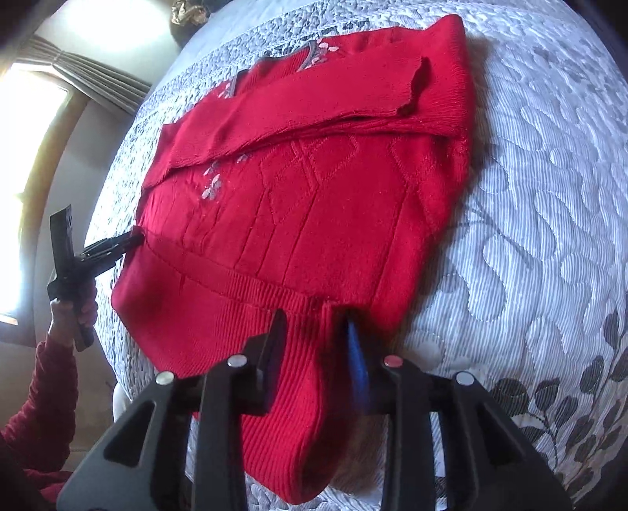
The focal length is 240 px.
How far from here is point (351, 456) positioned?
0.103 meters

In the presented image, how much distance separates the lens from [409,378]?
6.7cm

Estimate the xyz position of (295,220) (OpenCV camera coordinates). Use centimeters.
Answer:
(-1.2, -2.5, 15.9)

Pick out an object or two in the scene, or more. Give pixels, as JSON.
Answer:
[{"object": "curtained window", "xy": [59, 86]}]

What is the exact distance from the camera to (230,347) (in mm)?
156

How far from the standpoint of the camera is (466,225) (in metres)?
0.104

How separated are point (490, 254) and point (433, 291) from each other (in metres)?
0.035

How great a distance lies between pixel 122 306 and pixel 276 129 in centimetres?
30.8

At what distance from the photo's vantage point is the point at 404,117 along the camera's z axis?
12.2 centimetres

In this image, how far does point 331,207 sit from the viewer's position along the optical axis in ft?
0.484

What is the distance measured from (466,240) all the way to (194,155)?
288 millimetres

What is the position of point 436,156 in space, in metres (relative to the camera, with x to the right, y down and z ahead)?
(0.070, -0.058, 0.116)

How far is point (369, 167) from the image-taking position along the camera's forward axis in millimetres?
140

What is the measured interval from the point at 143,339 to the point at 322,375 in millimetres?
226

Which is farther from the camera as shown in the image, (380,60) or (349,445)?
(380,60)

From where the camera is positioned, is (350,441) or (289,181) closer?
(350,441)

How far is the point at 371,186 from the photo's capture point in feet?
0.446

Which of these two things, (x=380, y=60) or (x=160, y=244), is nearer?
(x=380, y=60)
